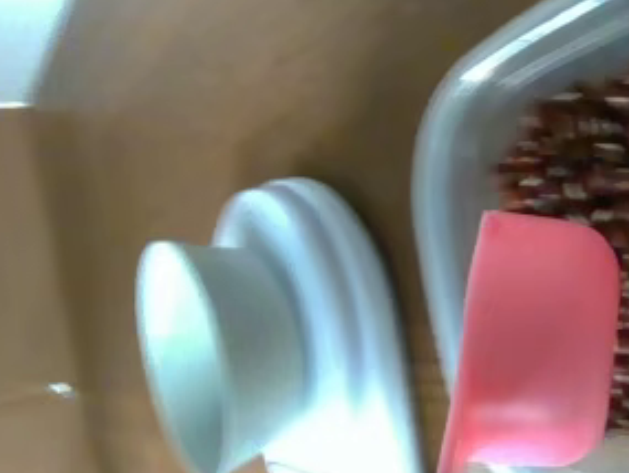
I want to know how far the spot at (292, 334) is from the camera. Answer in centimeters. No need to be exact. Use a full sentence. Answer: Looking through the camera, the spot at (292, 334) is about 34 cm away.
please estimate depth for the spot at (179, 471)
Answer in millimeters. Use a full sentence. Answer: The camera is separated from the spot at (179, 471) by 734 mm.
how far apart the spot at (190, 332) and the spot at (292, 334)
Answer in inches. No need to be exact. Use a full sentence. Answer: In the real scene, the spot at (190, 332) and the spot at (292, 334) are separated by 4 in, point to point.
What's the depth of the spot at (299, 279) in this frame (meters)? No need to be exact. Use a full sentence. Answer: The spot at (299, 279) appears at a camera distance of 0.35 m.
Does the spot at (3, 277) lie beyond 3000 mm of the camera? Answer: No
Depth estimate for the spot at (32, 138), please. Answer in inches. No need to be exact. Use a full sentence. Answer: Looking through the camera, the spot at (32, 138) is about 46 in away.
